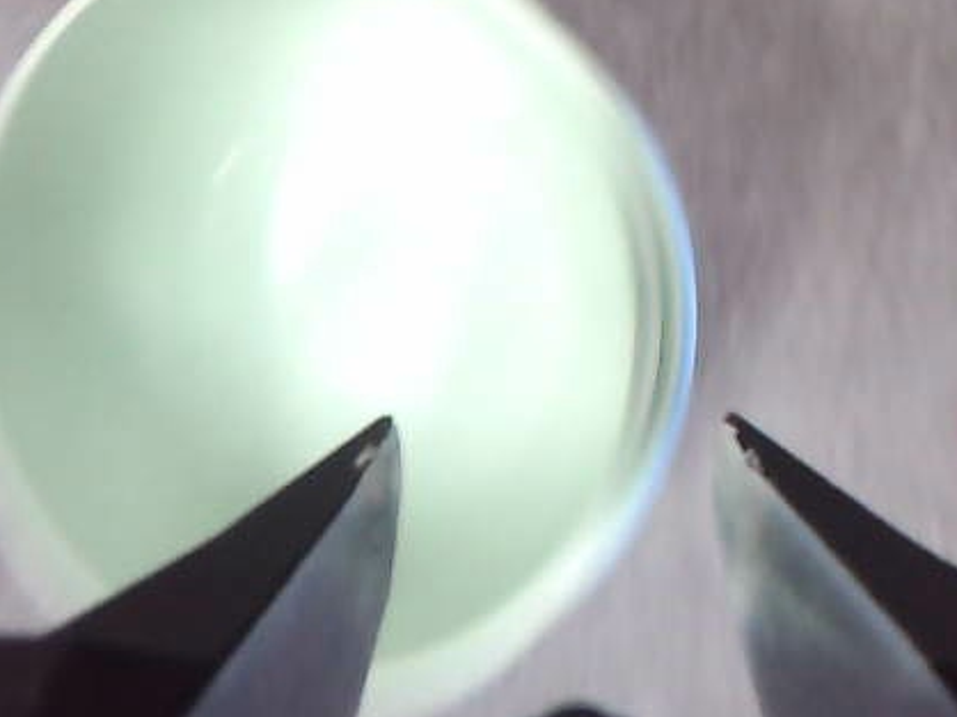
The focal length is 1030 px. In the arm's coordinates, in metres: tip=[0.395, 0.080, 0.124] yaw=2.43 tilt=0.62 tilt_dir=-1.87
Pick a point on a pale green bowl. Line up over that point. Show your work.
Pale green bowl: pixel (301, 184)
Going straight down, the gripper lands at: (637, 443)
Gap right in the picture ≈ -0.087 m
Gap up in the picture ≈ 0.060 m
Picture right, in the arm's axes = (cos(yaw), sin(yaw)) = (cos(2.43), sin(2.43)) = (-0.757, 0.653)
Picture up, in the arm's axes = (-sin(yaw), cos(yaw)) = (-0.653, -0.757)
Move = gap right × picture right + gap up × picture up = -0.087 × (-0.757, 0.653) + 0.060 × (-0.653, -0.757) = (0.027, -0.102) m
Goal = tip + move = (0.395, 0.080) + (0.027, -0.102) = (0.422, -0.022) m
Distance to move = √(0.027² + (-0.102)²) = 0.106 m
Lined up before moving (within 0.02 m)? 0.106 ≥ 0.02, so no
